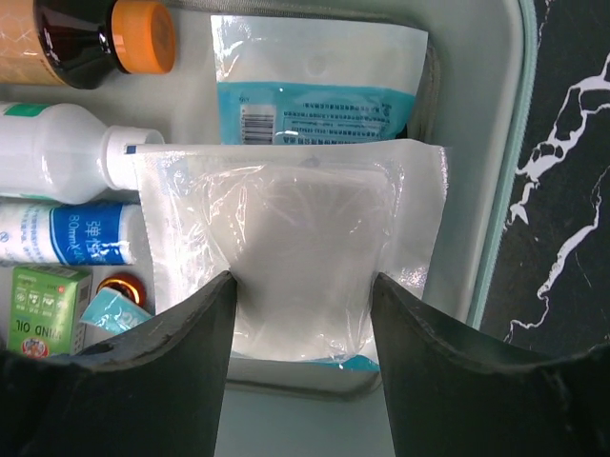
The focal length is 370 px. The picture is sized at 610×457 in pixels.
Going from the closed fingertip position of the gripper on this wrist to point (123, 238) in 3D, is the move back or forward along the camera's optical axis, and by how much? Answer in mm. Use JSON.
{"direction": "forward", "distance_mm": 28}

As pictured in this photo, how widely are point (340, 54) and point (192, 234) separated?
9.9 centimetres

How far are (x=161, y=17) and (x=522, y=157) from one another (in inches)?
7.35

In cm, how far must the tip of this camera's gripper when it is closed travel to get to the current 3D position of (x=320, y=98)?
8.0

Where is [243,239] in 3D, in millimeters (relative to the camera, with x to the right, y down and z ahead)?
(-24, 2, 135)

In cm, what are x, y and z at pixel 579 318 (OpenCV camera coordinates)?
(16.0, 5.1, 21.8)

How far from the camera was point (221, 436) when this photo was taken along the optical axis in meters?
0.19

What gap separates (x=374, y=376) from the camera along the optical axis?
0.731 ft

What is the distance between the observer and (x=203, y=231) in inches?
5.39

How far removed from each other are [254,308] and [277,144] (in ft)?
0.24

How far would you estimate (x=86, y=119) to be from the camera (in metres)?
0.16

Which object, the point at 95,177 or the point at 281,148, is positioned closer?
the point at 281,148

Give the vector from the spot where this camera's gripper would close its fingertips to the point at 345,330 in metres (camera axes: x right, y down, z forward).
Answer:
(0.017, 0.021, 0.003)

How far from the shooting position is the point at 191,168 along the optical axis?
13.1 cm

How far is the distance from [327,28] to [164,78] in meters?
0.08

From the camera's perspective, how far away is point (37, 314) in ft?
0.66

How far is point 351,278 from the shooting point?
5.61 inches

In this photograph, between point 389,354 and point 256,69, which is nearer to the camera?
point 389,354

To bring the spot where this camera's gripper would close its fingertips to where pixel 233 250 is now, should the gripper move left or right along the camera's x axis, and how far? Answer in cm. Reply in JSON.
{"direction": "left", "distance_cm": 2.6}

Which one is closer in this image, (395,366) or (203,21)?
(395,366)

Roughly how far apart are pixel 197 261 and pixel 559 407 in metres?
0.12

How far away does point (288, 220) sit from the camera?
0.13 metres

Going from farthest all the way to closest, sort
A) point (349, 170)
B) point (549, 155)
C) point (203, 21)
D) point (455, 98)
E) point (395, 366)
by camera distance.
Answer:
point (549, 155), point (203, 21), point (455, 98), point (349, 170), point (395, 366)

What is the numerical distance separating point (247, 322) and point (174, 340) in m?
0.07

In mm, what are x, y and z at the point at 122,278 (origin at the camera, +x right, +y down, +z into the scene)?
(-103, 25, 205)

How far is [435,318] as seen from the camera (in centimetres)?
9.4

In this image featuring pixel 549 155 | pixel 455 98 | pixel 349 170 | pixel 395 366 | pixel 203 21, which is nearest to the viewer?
pixel 395 366
